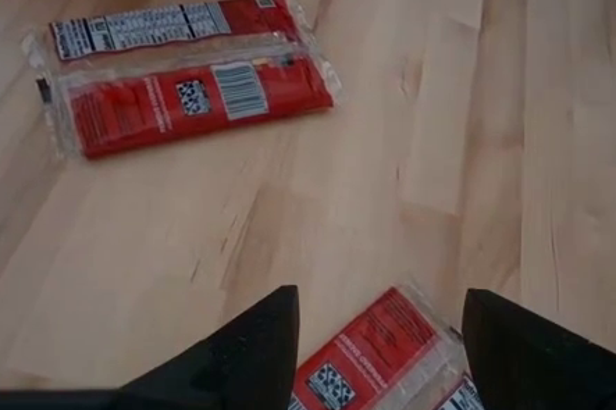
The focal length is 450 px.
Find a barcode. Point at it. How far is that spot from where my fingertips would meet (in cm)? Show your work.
Where the fingertips would meet: pixel (387, 311), depth ≈ 11.0 cm
Barcode: pixel (242, 95), depth ≈ 29.4 cm
Ahead = object depth − fingertip depth = 29.4 − 11.0 = 18.4 cm
Right of the fingertips ≈ -7.8 cm
Down from the fingertips ≈ -10.9 cm
Total distance = √(ahead² + right² + down²) = √(18.4² + (-7.8)² + (-10.9)²) = 22.8 cm
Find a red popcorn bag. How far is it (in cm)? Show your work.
Location: (166, 74)
Edges: (42, 96), (315, 41)
Size in pixels = √((315 − 42)² + (96 − 41)²) = 278 px
Real size ≈ 18.4 cm
Depth = focal length × real size / size in pixels = 450 × 18.4 / 278 = 29.8 cm
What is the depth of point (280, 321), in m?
0.085
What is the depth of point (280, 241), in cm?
27.8
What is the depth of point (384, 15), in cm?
37.4
